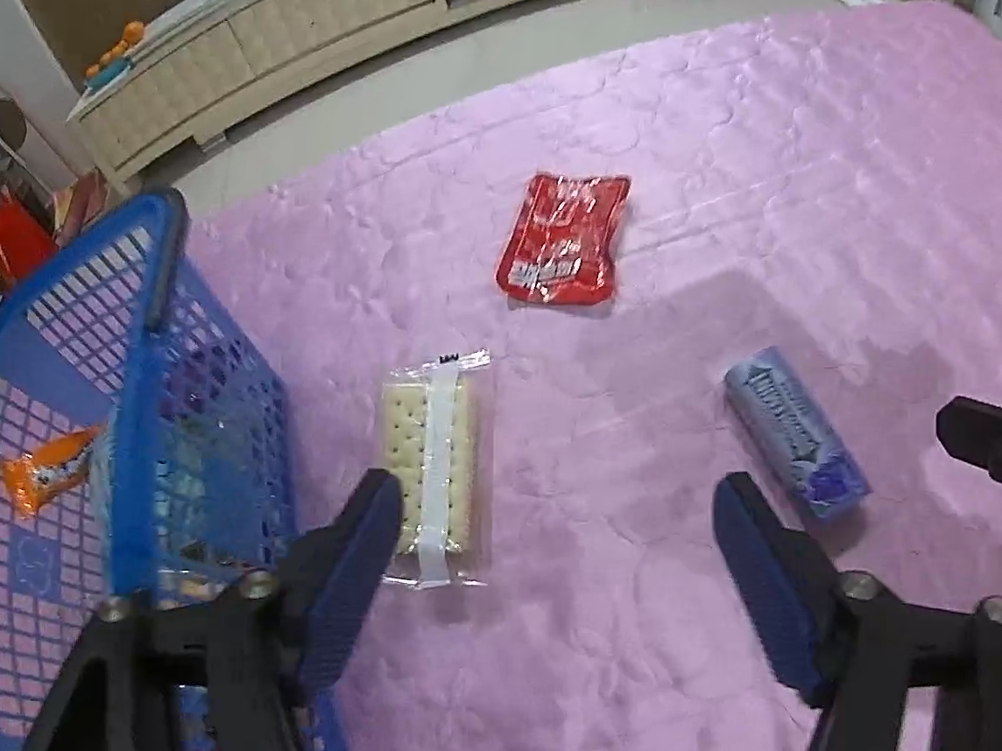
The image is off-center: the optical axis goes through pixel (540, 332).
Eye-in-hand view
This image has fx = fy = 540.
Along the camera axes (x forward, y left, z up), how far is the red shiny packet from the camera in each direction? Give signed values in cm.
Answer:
[24.9, -0.2, 3.5]
